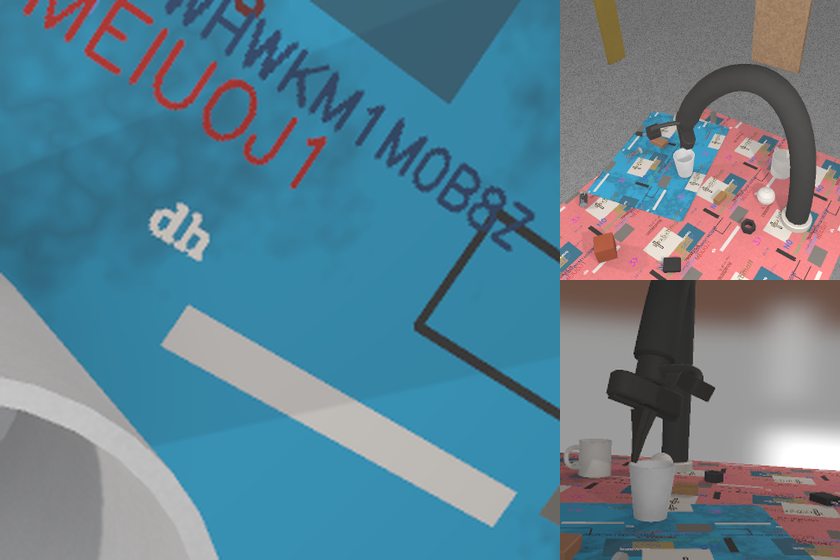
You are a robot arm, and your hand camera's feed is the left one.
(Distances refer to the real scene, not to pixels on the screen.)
The direct distance between the point at (43, 119) and the point at (175, 279) works out to four centimetres.
The point at (132, 255) lies at roughly twenty-one centimetres from the camera.
The point at (1, 545) lies at roughly nineteen centimetres from the camera.
Straight-line distance, the point at (1, 545) to the point at (132, 255): five centimetres.
